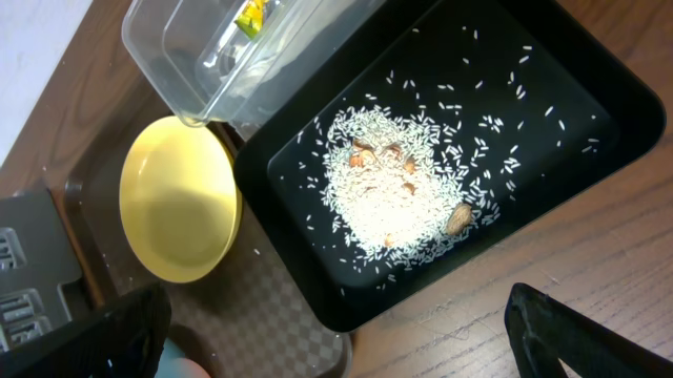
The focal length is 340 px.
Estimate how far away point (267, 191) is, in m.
0.343
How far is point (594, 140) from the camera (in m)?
0.233
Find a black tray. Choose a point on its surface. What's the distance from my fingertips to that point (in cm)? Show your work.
Where the fingertips would meet: pixel (332, 312), depth ~ 9.5 cm
Black tray: pixel (412, 41), depth ~ 28.5 cm
Ahead = object depth - fingertip depth = 28.5 - 9.5 = 19.0 cm
Right of the fingertips ~ 6.7 cm
Down from the fingertips ~ -15.7 cm
Distance = sqrt(ahead**2 + right**2 + down**2) = sqrt(19.0**2 + 6.7**2 + (-15.7)**2) = 25.5 cm
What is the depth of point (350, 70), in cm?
29.8
